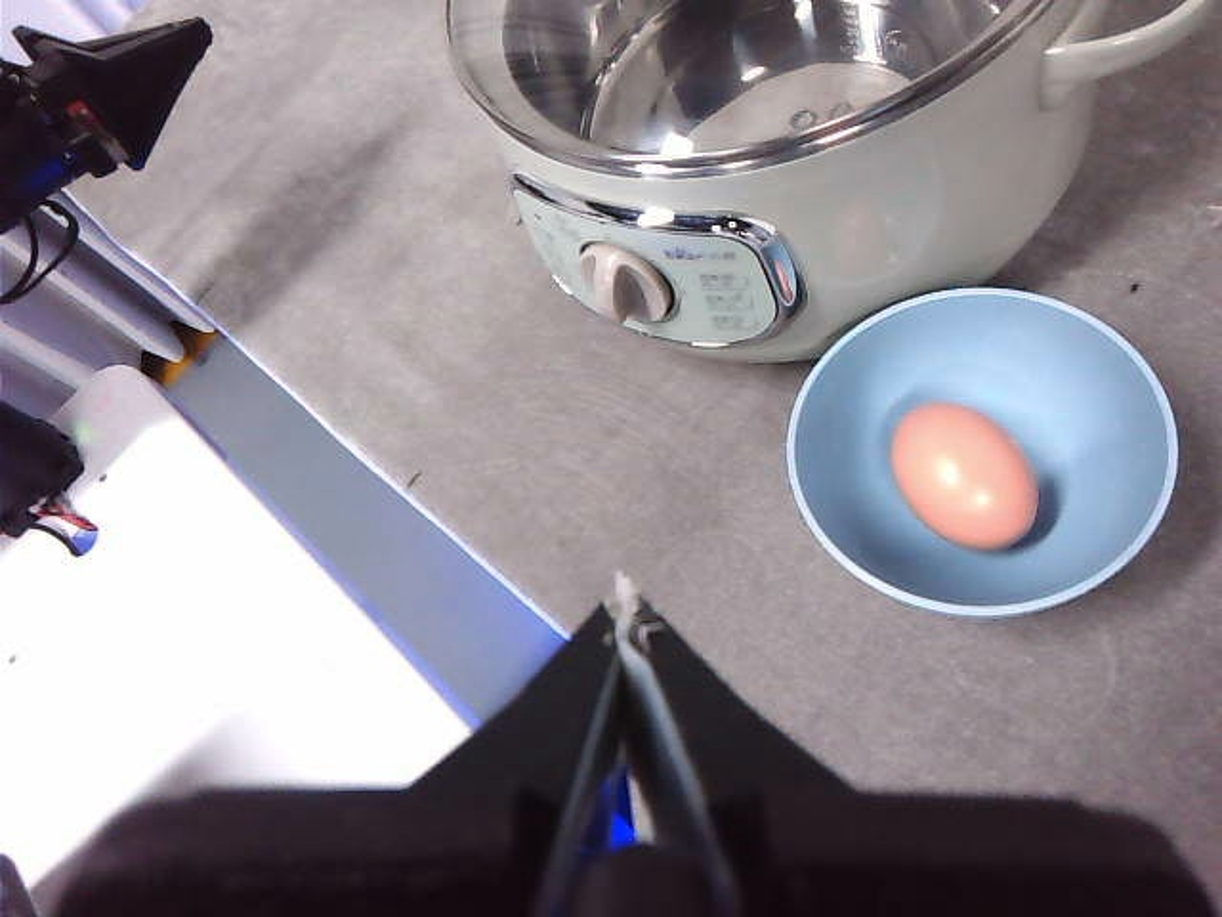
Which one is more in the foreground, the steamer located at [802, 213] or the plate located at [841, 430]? That would be the steamer.
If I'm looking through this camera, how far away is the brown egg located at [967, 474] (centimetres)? The brown egg located at [967, 474] sits about 30.4 centimetres away.
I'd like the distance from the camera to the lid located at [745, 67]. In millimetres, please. 444 millimetres from the camera.
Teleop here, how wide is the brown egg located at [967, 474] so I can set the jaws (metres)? I'd say 0.059 metres.
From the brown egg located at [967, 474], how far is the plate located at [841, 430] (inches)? It's about 2.0 inches.
